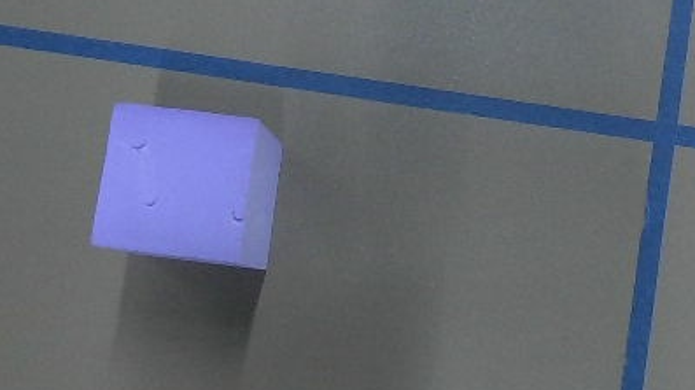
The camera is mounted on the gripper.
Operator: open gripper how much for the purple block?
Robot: 7.5 cm
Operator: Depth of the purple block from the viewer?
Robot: 33.0 cm
